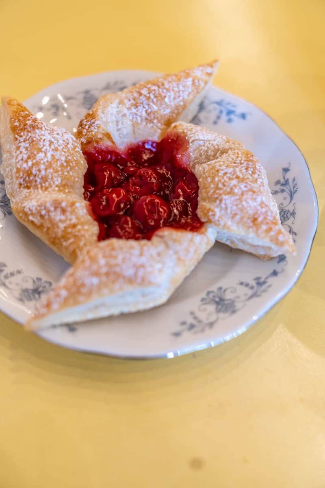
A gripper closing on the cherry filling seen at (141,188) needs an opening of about 0.060 m.
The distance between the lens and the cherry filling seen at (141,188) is 0.271 m.
